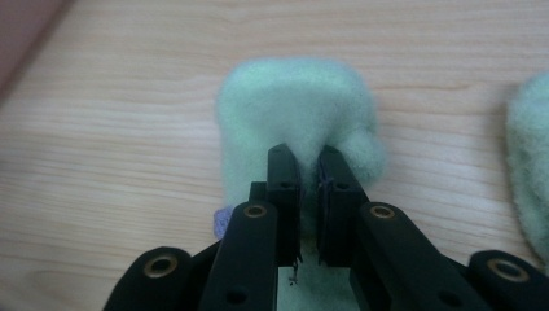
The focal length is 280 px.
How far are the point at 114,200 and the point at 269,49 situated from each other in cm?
12.7

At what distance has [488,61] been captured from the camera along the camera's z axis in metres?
0.144

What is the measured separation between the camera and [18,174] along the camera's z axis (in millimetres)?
175

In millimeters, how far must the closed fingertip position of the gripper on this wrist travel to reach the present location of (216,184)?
52

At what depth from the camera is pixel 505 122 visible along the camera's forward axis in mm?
130

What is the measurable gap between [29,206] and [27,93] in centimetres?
9.4

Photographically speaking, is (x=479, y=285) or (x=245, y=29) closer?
(x=479, y=285)

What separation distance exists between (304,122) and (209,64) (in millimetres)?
117

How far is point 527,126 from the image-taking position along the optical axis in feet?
0.356

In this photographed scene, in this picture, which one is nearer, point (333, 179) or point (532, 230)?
point (333, 179)

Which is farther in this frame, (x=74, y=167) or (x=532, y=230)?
(x=74, y=167)

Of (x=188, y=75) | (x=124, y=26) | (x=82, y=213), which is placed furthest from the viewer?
(x=124, y=26)

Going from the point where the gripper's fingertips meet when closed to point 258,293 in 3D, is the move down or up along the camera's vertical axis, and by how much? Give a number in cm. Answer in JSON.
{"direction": "down", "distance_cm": 1.7}

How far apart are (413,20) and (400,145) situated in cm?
8.4

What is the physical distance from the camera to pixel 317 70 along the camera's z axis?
9.0 cm

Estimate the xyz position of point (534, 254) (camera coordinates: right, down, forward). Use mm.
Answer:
(100, 38, 108)

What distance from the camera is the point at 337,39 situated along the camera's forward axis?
17.0cm

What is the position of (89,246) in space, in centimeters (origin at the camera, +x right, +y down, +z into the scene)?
(-9.6, 4.8, 14.5)

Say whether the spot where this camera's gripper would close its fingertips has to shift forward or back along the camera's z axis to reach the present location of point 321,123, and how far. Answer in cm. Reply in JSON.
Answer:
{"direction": "back", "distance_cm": 2.3}

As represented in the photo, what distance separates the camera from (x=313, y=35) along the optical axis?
17.5cm

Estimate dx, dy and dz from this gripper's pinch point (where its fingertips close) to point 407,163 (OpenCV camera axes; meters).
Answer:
(0.053, -0.002, 0.019)

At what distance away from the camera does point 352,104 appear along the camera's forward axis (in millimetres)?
93

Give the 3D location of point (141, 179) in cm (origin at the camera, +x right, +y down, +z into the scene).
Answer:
(-7.4, 1.4, 15.6)

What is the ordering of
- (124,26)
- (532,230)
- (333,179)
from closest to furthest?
1. (333,179)
2. (532,230)
3. (124,26)

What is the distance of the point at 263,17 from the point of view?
0.191 metres

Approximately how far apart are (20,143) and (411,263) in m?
0.238

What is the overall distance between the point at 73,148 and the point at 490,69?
242 mm
